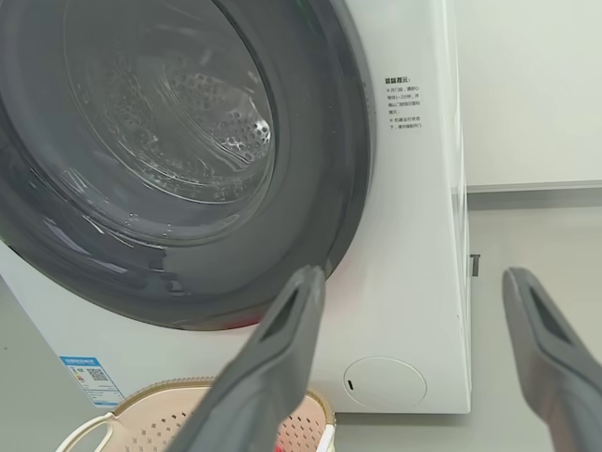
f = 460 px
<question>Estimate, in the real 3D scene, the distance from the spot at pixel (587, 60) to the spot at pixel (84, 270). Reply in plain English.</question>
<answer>About 91.5 centimetres, straight-line.</answer>
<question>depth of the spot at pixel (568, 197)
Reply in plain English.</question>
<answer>About 101.5 centimetres from the camera.</answer>
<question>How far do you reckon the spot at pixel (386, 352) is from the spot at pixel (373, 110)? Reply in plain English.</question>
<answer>My estimate is 29.3 centimetres.</answer>
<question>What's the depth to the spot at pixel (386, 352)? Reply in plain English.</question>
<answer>53.1 centimetres or so.</answer>
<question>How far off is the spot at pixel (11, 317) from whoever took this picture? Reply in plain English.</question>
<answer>The spot at pixel (11, 317) sits about 110.8 centimetres away.</answer>
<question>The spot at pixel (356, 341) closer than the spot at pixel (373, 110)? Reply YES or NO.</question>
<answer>NO</answer>
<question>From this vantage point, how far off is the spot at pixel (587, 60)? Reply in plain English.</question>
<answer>Roughly 81.3 centimetres from the viewpoint.</answer>
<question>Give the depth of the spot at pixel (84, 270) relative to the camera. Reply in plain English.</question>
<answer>54.8 centimetres, roughly.</answer>
